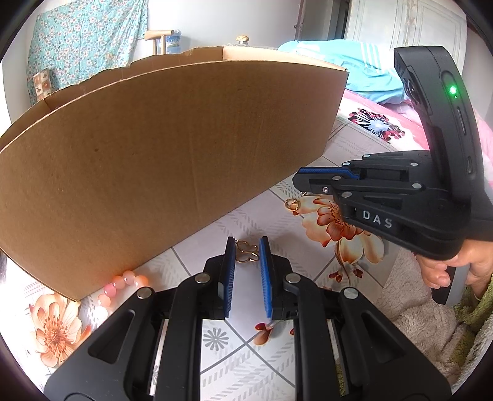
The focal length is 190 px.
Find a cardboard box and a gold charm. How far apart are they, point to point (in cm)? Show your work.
Cardboard box: at (154, 154), depth ≈ 7.2 cm
Gold charm: at (246, 252), depth ≈ 12.9 cm
Difference in the image plane ≈ 6.9 cm
Depth difference = 12.9 - 7.2 = 5.7 cm
Total distance = sqrt(difference in the image plane^2 + depth difference^2) = sqrt(6.9^2 + 5.7^2) = 8.9 cm
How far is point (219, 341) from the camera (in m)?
0.086
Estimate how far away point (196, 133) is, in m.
0.081
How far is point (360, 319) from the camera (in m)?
0.049
